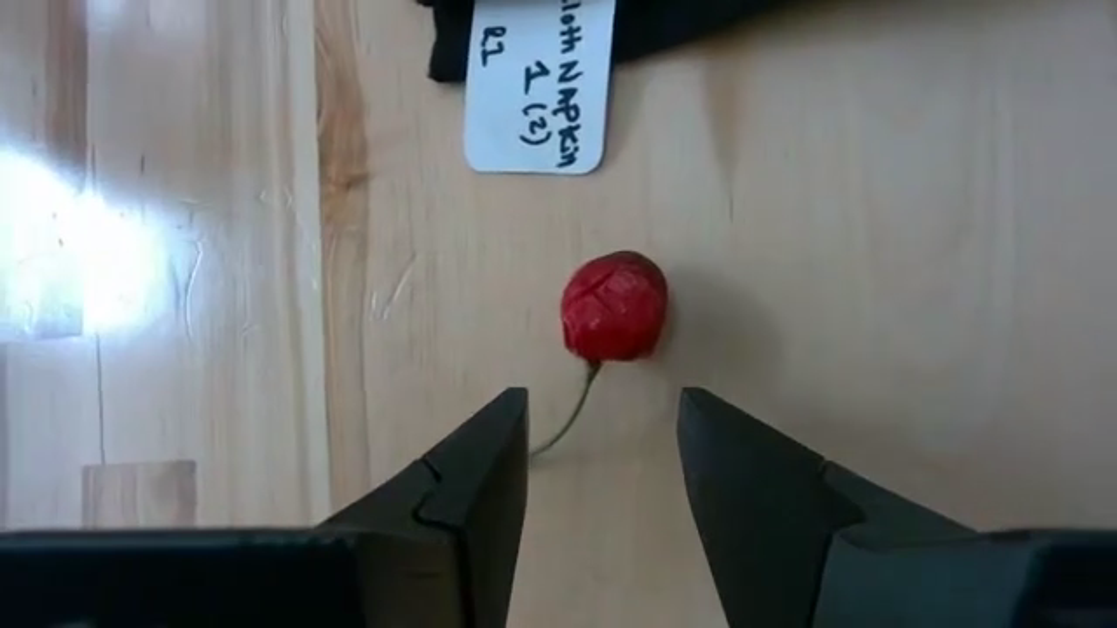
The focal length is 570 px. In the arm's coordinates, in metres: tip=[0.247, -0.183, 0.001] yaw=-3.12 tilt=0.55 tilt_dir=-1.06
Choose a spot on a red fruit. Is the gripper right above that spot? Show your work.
Red fruit: at (615, 295)
Where the gripper would land: (629, 414)
Gap right in the image ≈ 0.001 m
Gap up in the image ≈ 0.024 m
Image right, in the arm's axes = (cos(yaw), sin(yaw)) = (cos(-3.12), sin(-3.12)) = (-1.000, -0.022)
Image up, in the arm's axes = (-sin(yaw), cos(yaw)) = (0.022, -1.000)
Move = gap right * image right + gap up * image up = 0.001 * (-1.000, -0.022) + 0.024 * (0.022, -1.000) = (0.000, -0.024) m
New position = tip + move = (0.247, -0.183) + (0.000, -0.024) = (0.247, -0.207) m
Distance to move = sqrt(0.000^2 + (-0.024)^2) = 0.024 m
Lined up (within 0.02 m)? 0.024 >= 0.02, so no
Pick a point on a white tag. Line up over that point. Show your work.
White tag: at (541, 40)
Where the gripper would land: (629, 414)
Gap right in the image ≈ -0.018 m
Gap up in the image ≈ 0.088 m
Image right, in the arm's axes = (cos(yaw), sin(yaw)) = (cos(-3.12), sin(-3.12)) = (-1.000, -0.022)
Image up, in the arm's axes = (-sin(yaw), cos(yaw)) = (0.022, -1.000)
Move = gap right * image right + gap up * image up = -0.018 * (-1.000, -0.022) + 0.088 * (0.022, -1.000) = (0.020, -0.088) m
New position = tip + move = (0.247, -0.183) + (0.020, -0.088) = (0.267, -0.271) m
Distance to move = sqrt(0.020^2 + (-0.088)^2) = 0.090 m
Lined up already (within 0.02 m)? 0.090 >= 0.02, so no
